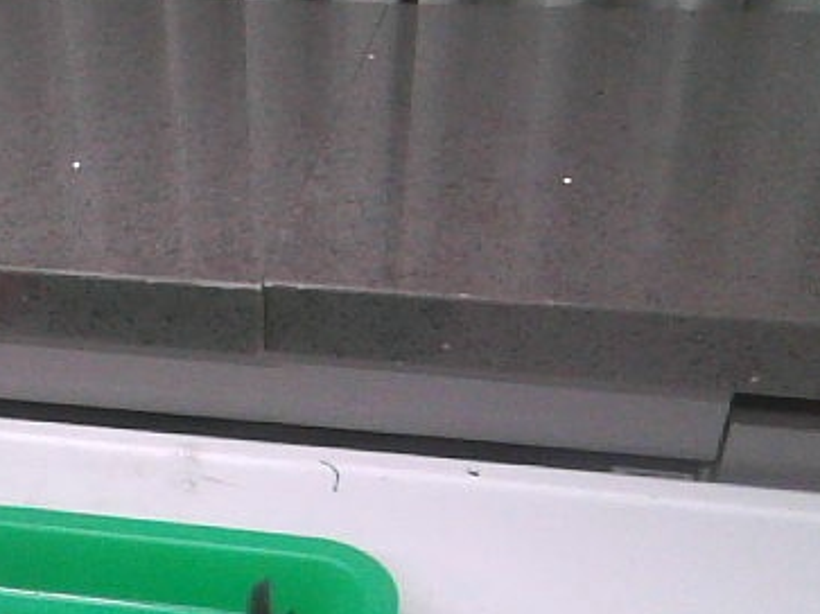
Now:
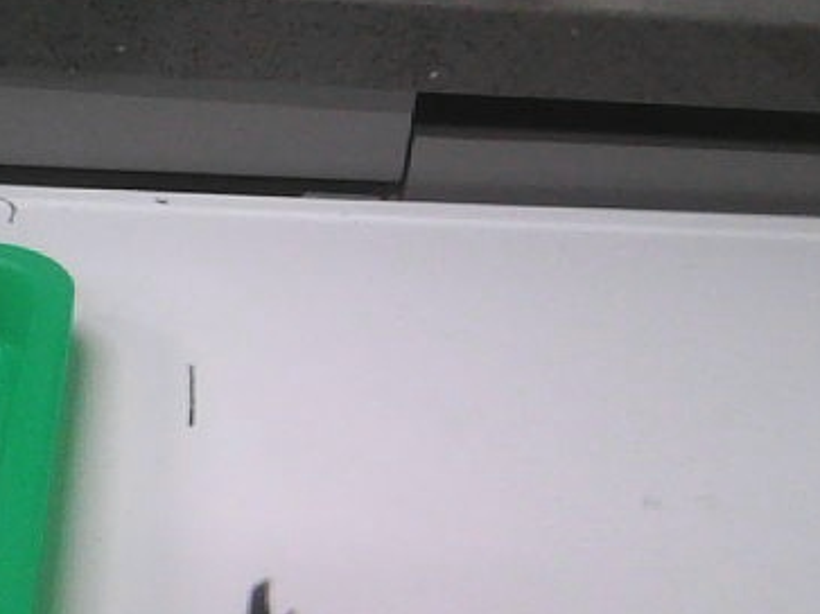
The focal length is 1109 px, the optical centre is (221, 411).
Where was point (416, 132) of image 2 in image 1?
[733, 421]
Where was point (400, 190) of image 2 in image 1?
[713, 470]
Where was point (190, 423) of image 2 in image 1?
out of view
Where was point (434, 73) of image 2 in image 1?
[755, 378]
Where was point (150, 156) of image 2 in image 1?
[464, 428]
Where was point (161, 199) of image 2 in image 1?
[472, 470]
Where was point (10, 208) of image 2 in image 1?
[334, 475]
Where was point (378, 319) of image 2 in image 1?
out of view
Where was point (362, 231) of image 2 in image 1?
[673, 520]
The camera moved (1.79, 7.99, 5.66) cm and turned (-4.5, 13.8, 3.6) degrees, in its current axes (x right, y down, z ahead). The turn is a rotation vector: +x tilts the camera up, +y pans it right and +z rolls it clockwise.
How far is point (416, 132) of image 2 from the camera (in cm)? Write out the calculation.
In image 1: (733, 421)
Lens distortion: small
Corrected for the turn = (733, 421) rotated by (4.5, -13.8, -3.6) degrees = (434, 314)
Disparity in y = 314 − 132 = 182 px
Pixels from centre = 314 − 411 = -97 px
Depth = (focal length × move down − pixels from centre × move ahead) / disparity = (1109 × 7.99 − (-97) × 5.66) / 182 = (8860.91 − (-549.02)) / 182 = 9409.93 / 182 = 51.7 cm
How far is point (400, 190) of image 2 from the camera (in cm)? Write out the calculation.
In image 1: (713, 470)
Lens distortion: small
Corrected for the turn = (713, 470) rotated by (4.5, -13.8, -3.6) degrees = (419, 361)
Disparity in y = 361 − 190 = 171 px
Pixels from centre = 361 − 411 = -50 px
Depth = (focal length × move down − pixels from centre × move ahead) / disparity = (1109 × 7.99 − (-50) × 5.66) / 171 = (8860.91 − (-283)) / 171 = 9143.91 / 171 = 53.5 cm
